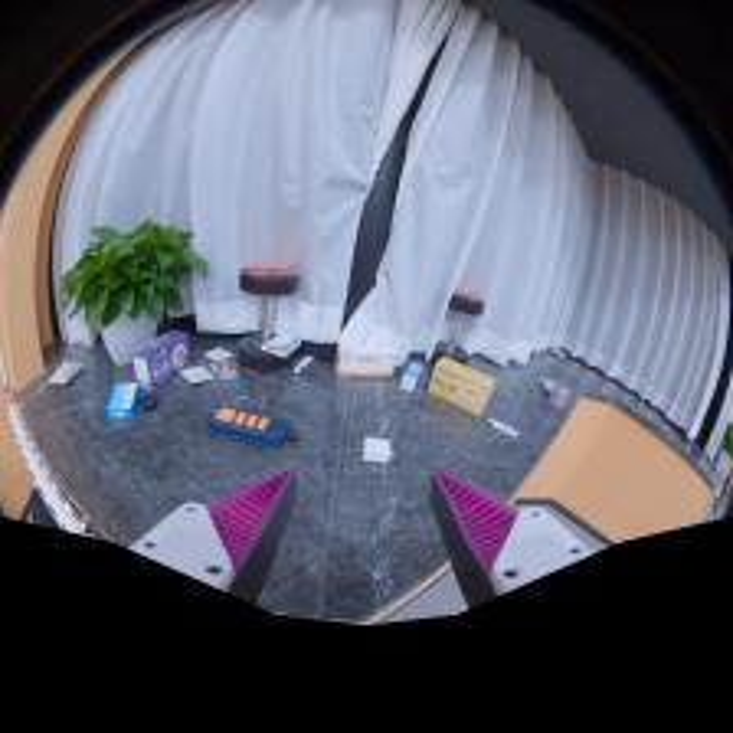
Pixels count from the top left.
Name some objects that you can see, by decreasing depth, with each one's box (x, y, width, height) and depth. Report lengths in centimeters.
- red black stool: [432, 291, 52, 72]; 91.7 cm
- white orange box: [337, 344, 62, 36]; 81.5 cm
- white curtain: [344, 7, 248, 356]; 80.1 cm
- yellow box: [429, 357, 65, 59]; 77.5 cm
- white card: [180, 366, 33, 17]; 66.5 cm
- red black stool: [239, 268, 59, 105]; 65.7 cm
- purple box: [134, 331, 56, 62]; 56.7 cm
- blue orange power strip: [206, 406, 82, 42]; 50.1 cm

